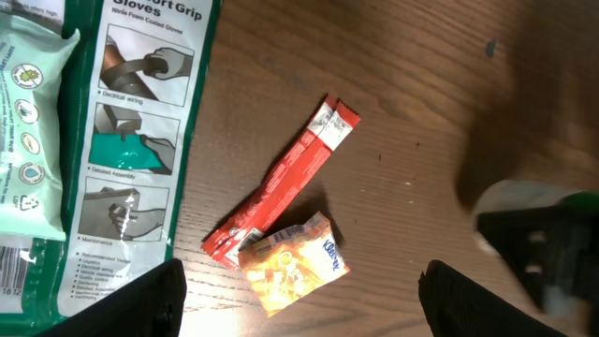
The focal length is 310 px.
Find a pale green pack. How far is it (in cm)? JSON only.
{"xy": [36, 51], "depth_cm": 15.6}
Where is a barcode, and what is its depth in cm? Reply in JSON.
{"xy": [13, 263], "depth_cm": 19.0}
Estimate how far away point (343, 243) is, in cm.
26.5
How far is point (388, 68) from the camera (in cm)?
24.8
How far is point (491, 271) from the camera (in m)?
0.315
